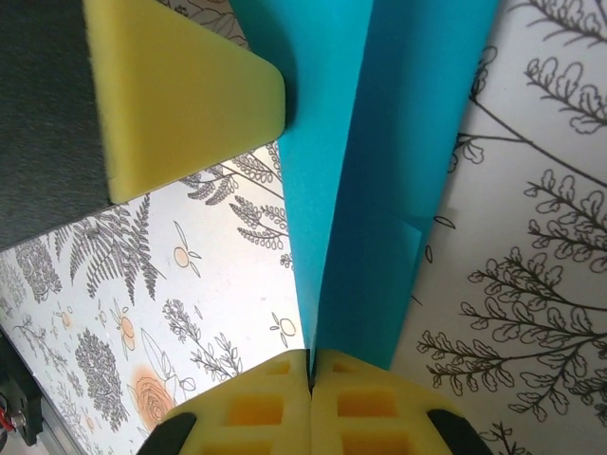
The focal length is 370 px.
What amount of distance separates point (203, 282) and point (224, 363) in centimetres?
3.1

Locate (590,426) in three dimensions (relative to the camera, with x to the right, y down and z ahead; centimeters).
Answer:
(5.3, 3.7, 6.9)

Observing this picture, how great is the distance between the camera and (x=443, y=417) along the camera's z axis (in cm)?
6.0

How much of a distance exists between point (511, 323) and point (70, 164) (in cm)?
8.5

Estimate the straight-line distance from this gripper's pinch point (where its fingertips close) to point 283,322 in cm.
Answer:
2.2

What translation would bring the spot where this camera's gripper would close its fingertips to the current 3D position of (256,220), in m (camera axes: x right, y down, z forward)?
(-0.016, -0.038, 0.017)

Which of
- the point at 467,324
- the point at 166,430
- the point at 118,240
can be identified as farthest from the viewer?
the point at 118,240

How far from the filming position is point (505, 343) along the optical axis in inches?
2.95

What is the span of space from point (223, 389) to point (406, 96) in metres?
0.066

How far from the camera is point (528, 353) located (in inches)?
2.86

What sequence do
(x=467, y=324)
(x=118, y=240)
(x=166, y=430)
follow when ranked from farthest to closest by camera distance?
(x=118, y=240) > (x=467, y=324) > (x=166, y=430)

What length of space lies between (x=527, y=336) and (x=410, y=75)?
5.6 centimetres

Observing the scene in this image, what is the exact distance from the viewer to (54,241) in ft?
0.697

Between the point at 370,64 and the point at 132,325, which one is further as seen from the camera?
the point at 132,325

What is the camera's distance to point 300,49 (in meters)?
0.082

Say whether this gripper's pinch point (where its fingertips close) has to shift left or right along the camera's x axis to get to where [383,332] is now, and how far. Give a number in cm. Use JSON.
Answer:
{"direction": "right", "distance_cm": 1.7}

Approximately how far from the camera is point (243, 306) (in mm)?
122

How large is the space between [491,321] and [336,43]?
6.5 centimetres

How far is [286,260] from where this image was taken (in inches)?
4.18

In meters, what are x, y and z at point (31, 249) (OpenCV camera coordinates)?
(-0.180, 0.015, 0.240)

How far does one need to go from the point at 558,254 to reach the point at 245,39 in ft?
0.293

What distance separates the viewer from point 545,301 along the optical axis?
6.9 cm

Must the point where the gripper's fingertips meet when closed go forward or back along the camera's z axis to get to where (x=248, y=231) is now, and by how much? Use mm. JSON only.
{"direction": "forward", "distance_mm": 20}

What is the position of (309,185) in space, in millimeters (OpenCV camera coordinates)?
(1, -10, 87)

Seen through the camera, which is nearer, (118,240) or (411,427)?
(411,427)

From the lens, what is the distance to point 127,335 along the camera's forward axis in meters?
0.179

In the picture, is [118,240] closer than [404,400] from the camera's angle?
No
